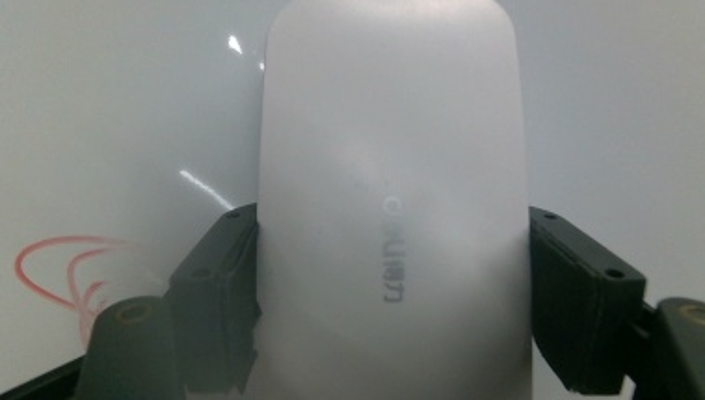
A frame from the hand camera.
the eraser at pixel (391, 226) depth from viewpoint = 83 millimeters
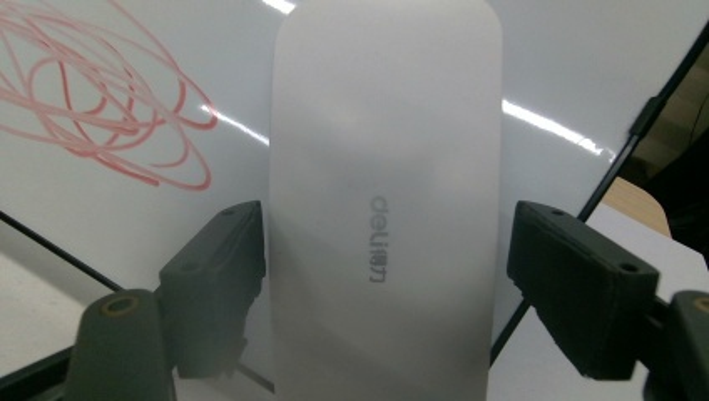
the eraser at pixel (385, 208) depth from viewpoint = 86 millimeters
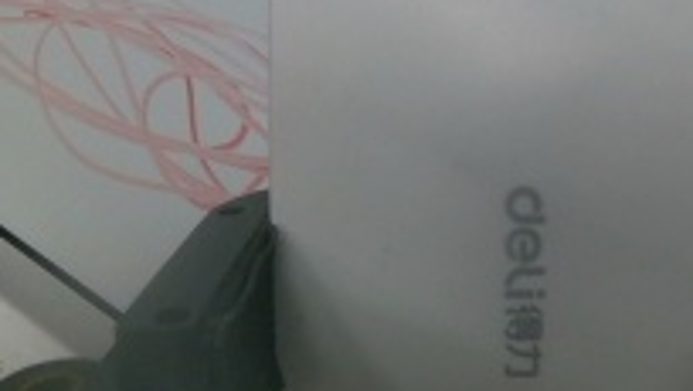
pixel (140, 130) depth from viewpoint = 209 millimeters
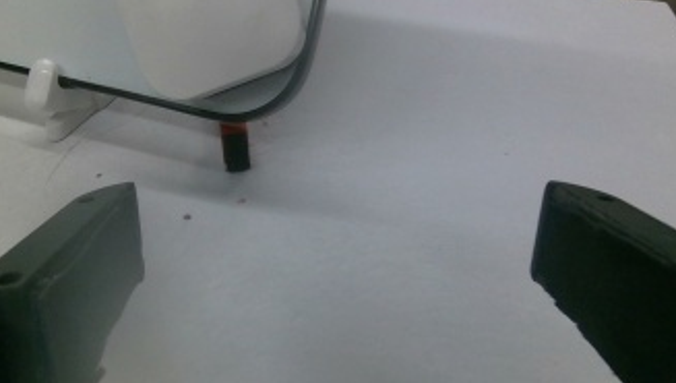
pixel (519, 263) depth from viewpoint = 173 millimeters
